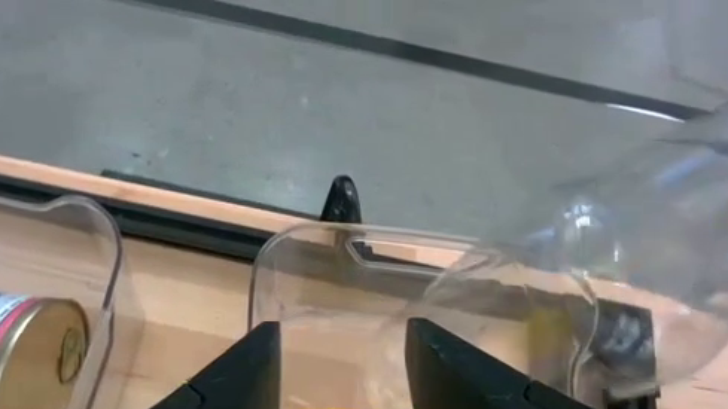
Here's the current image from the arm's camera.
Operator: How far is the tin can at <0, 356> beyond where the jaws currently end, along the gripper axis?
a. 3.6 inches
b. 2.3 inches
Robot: a
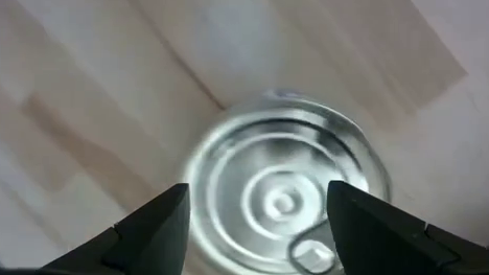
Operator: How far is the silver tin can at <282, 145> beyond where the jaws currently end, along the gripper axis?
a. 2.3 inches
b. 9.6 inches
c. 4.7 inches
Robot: a
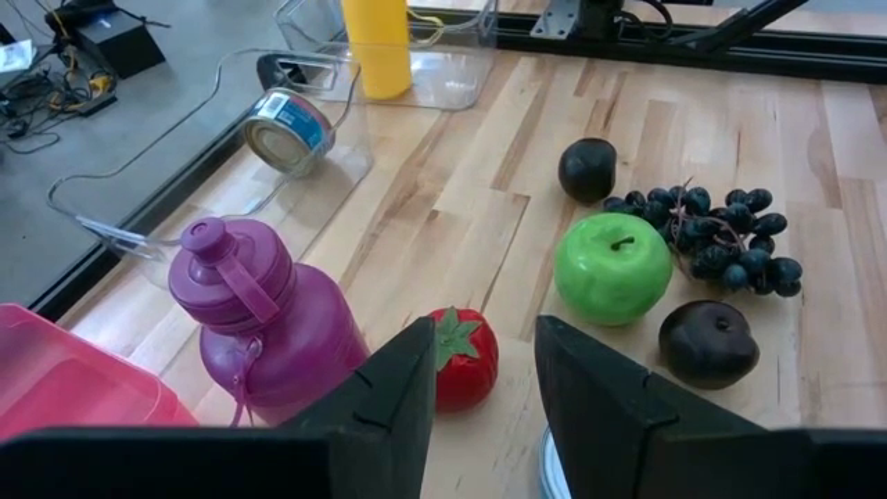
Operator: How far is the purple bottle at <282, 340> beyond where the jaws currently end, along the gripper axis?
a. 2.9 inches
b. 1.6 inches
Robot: a
